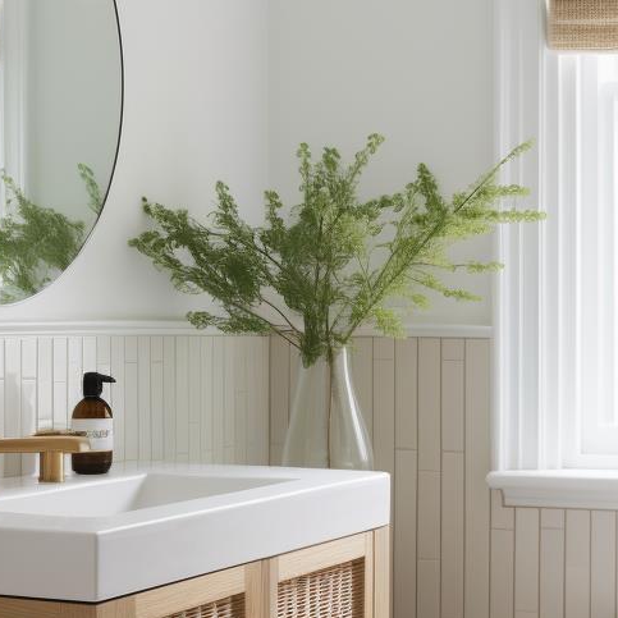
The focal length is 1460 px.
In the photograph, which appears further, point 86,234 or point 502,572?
point 502,572

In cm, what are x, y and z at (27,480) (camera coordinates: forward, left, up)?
(208, 40, -25)

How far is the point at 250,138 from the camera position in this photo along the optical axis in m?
2.98

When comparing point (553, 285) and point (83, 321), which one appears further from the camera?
point (553, 285)

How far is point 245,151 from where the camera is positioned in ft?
9.70

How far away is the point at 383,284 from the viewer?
8.51ft

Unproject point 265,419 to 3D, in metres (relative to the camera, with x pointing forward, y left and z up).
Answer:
(3.02, 0.09, -0.23)

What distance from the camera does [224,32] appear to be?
2.87m

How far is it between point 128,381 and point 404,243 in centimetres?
55

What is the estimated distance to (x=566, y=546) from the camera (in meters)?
2.78

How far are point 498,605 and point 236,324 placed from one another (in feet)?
2.53

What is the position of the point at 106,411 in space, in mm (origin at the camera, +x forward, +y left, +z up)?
(2202, 307, -155)

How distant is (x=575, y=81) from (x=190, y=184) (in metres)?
0.78

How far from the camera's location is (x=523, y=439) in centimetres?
283

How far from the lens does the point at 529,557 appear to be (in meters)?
2.80

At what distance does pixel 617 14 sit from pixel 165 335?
3.43 ft

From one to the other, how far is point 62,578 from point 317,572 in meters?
0.62

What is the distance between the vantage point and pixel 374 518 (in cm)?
223

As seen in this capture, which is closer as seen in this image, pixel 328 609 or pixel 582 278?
pixel 328 609

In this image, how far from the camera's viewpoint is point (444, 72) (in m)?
2.91

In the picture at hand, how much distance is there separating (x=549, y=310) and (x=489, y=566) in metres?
0.51
